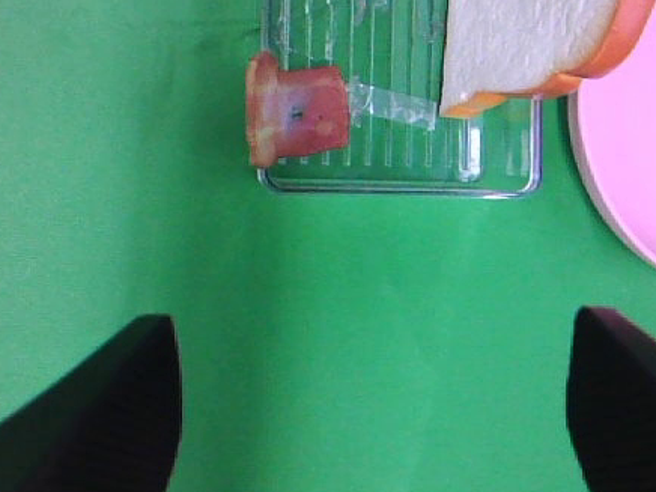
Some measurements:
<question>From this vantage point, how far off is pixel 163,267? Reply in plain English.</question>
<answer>35.6 centimeters.</answer>
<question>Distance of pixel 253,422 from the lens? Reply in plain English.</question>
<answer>Estimated at 37.1 centimeters.</answer>
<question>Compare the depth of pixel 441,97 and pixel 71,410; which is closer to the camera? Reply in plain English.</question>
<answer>Pixel 71,410 sits closer.</answer>
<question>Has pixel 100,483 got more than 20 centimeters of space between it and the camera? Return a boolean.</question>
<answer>false</answer>
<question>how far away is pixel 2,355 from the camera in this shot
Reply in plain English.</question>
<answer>Looks like 34.2 centimeters.</answer>
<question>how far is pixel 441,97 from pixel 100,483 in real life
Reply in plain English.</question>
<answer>I'd say 32.0 centimeters.</answer>
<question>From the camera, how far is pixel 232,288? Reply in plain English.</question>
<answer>Roughly 36.4 centimeters.</answer>
